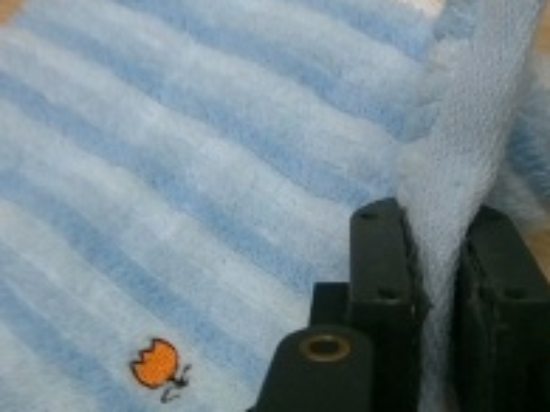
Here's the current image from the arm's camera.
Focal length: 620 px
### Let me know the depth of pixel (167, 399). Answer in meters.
0.112 meters from the camera.

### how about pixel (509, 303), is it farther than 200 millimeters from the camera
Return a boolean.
false

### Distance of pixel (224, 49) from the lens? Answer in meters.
0.145 meters, roughly.

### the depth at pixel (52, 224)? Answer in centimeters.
Close to 13.1 centimeters.

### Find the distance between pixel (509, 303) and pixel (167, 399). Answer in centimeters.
Roughly 6.7 centimeters.

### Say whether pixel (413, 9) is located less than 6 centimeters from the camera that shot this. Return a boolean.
false

